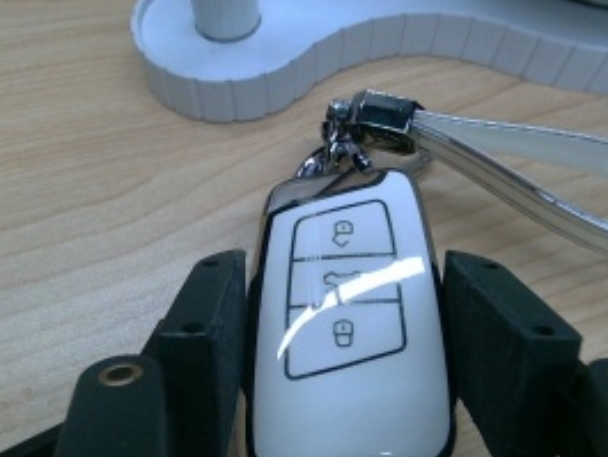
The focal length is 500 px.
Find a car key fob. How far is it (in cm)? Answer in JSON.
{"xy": [347, 425], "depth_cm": 8.7}
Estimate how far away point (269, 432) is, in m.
0.088
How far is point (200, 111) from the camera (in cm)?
20.2
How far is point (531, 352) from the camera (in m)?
0.069
